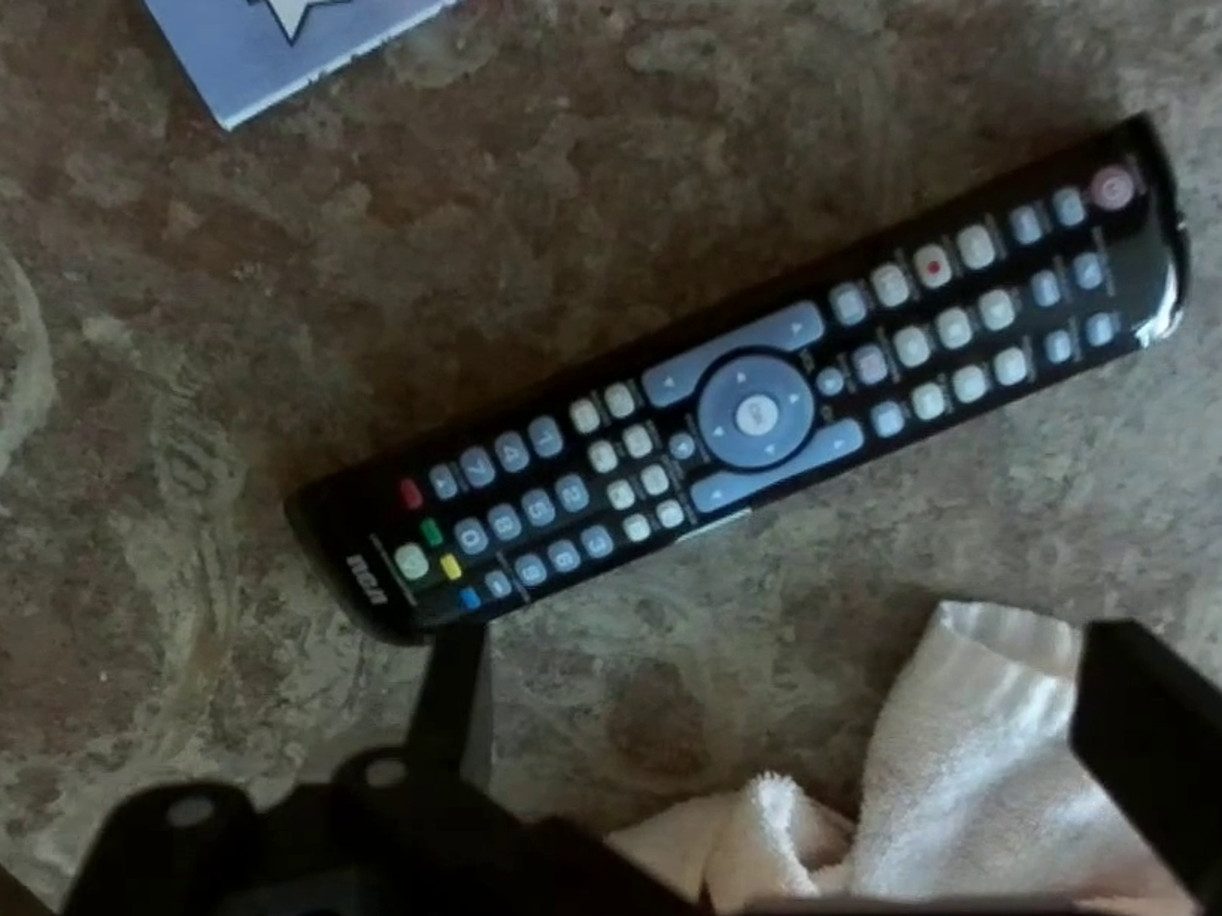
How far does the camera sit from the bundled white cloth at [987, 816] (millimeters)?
291 millimeters

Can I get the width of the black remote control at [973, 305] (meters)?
0.044 meters

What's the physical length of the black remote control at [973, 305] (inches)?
7.8 inches

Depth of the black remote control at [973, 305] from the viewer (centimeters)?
22.9 centimeters

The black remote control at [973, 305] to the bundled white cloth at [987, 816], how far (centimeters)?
14.1 centimeters

